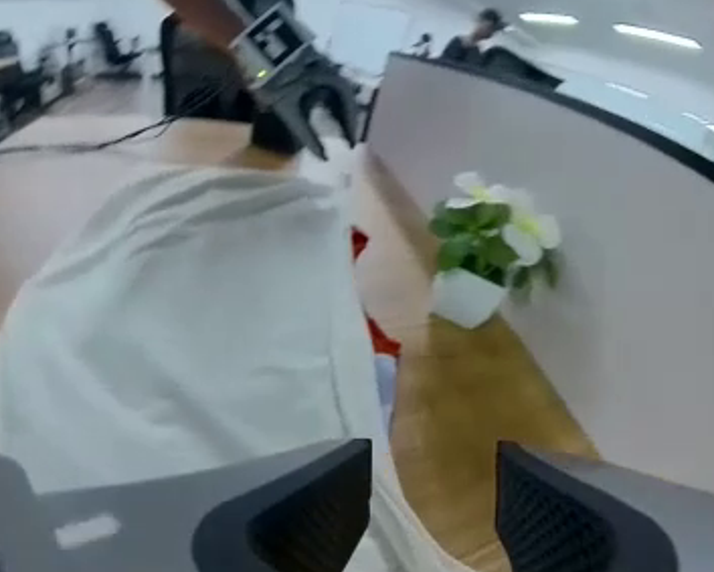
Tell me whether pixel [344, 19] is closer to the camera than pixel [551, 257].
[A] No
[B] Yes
[A] No
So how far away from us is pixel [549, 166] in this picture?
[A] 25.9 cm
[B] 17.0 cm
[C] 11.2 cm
[A] 25.9 cm
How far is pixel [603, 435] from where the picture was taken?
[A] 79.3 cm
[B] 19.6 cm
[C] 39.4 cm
[B] 19.6 cm
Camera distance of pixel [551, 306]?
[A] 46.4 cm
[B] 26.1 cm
[B] 26.1 cm
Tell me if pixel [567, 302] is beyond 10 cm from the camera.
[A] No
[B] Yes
[B] Yes
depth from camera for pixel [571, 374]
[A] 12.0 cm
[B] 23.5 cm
[B] 23.5 cm
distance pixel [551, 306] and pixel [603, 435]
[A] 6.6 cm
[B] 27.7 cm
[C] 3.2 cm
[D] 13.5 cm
[D] 13.5 cm
